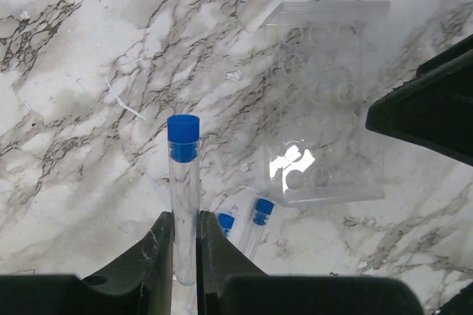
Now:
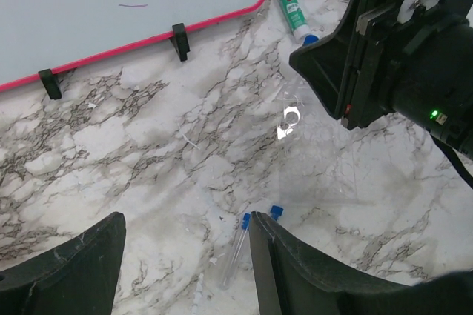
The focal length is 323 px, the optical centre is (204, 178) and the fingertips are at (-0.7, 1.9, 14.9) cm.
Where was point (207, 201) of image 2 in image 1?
[163, 199]
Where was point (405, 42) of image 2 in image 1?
out of view
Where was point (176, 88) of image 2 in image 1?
[96, 12]
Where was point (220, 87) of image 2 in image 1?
[172, 5]
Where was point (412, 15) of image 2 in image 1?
out of view
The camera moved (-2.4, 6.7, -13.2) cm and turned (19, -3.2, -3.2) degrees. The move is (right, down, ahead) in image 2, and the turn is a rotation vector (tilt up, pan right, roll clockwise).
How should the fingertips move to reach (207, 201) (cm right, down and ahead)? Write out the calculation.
Same point in image 1: (163, 199)
Lens distortion: small
Without the rotation = (163, 199) rotated by (-19, 3.2, 3.2) degrees = (174, 311)
Shift in y = 311 − 201 = 110 px
Pixels from centre = 311 − 178 = 133 px
Depth = (focal length × move down − pixels from centre × move ahead) ÷ shift = (323 × 6.7 − 133 × (-13.2)) ÷ 110 = (2164.1 − (-1755.6)) ÷ 110 = 3919.7 ÷ 110 = 35.6 cm
Right of the camera = (x − centre x) × depth ÷ focal length = (207 − 204) × 35.6 ÷ 323 = 0.3 cm
Down from the camera = (y − centre y) × depth ÷ focal length = (201 − 178) × 35.6 ÷ 323 = 2.5 cm
From the fingertips = (right, down, depth) − fingertips = (0.3, 2.5, 35.6) − (-0.7, 1.9, 14.9) = (1.0, 0.6, 20.7) cm
Between the fingers? no
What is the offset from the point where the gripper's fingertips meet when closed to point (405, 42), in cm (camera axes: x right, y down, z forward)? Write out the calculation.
Same point in image 1: out of view, so can't triangulate
Estimated depth ≈ 17.6 cm
Right of the camera ≈ 11.1 cm
Down from the camera ≈ -7.5 cm
From the fingertips = (right, down, depth) − fingertips = (11.1, -7.5, 17.6) − (-0.7, 1.9, 14.9) = (11.8, -9.4, 2.7) cm
Between the fingers? no
